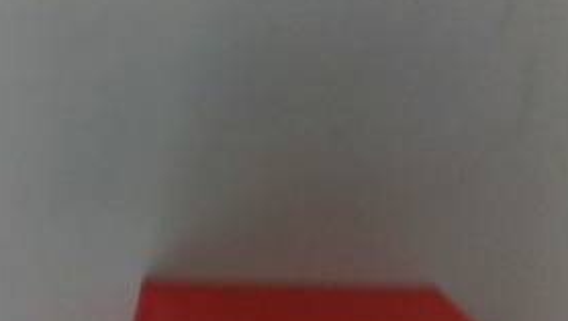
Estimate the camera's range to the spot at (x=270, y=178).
The distance from the camera to the spot at (x=270, y=178) is 0.147 metres.

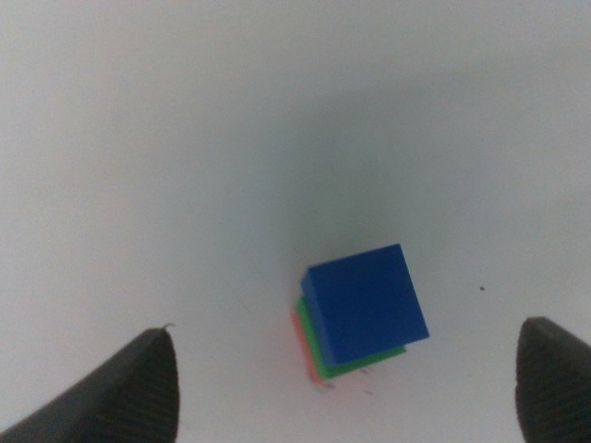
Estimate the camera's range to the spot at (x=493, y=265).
The distance from the camera to the spot at (x=493, y=265) is 0.429 metres.

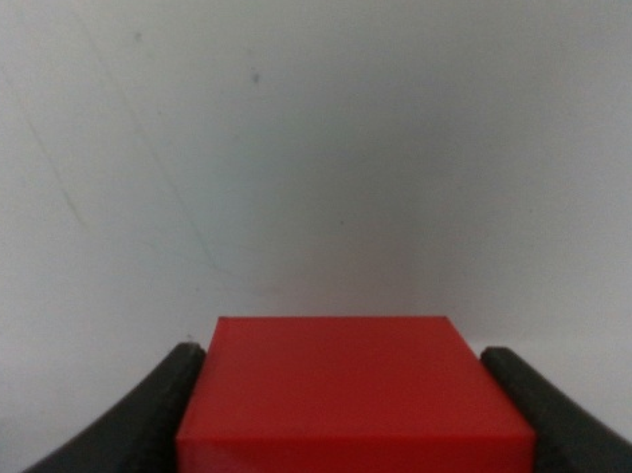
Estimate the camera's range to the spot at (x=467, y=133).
The distance from the camera to the spot at (x=467, y=133) is 0.147 metres.

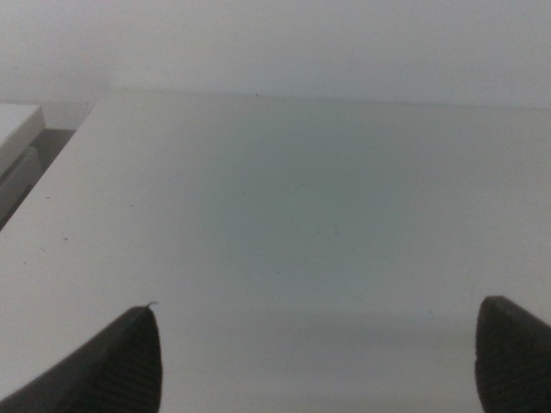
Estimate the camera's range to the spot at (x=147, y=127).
The distance from the camera to the spot at (x=147, y=127) is 0.538 metres.

